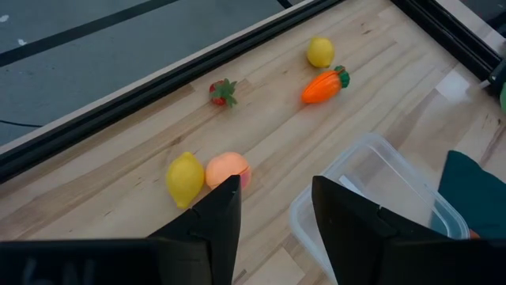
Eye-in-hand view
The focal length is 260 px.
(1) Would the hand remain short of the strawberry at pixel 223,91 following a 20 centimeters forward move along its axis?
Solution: yes
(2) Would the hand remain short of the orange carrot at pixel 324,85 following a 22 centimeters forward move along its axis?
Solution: yes
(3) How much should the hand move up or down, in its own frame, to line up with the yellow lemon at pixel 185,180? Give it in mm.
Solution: down 76
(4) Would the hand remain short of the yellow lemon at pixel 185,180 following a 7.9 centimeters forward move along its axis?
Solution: yes
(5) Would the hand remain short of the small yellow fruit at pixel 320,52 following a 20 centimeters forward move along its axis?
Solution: yes
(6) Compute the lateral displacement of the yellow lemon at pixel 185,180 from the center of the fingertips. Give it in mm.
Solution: left 87
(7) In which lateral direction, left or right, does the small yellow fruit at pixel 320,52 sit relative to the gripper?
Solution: right
